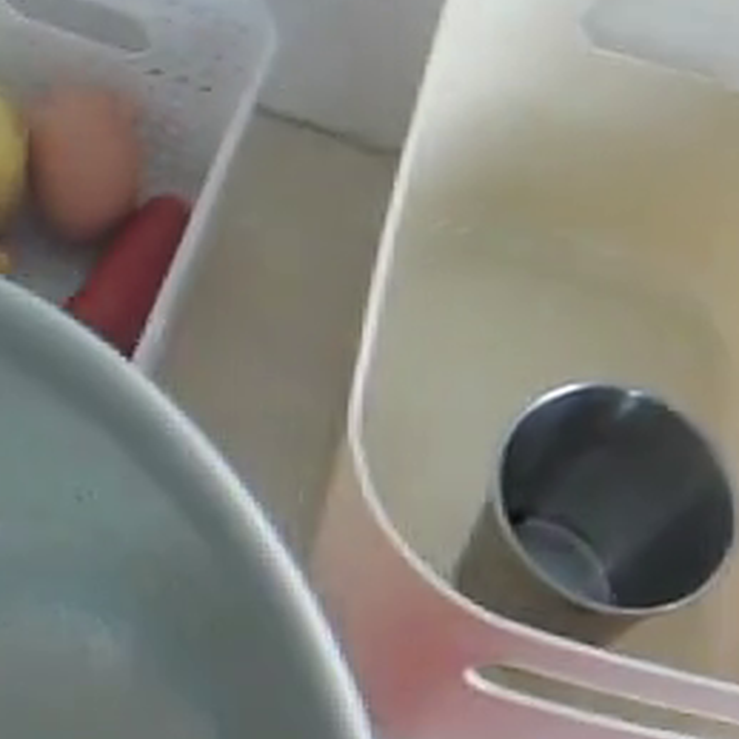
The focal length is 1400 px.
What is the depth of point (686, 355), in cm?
55.0
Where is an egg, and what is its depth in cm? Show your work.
Pixel: (84, 126)
Edge pixels: (85, 87), (85, 241)
Size in the image = 241 - 87 = 154 px
Physical size ≈ 5.6 cm
Distance = focal length * physical size / size in the image = 1400 * 5.6 / 154 = 50.9 cm
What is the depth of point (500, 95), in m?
0.495
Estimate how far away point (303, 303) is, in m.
0.535
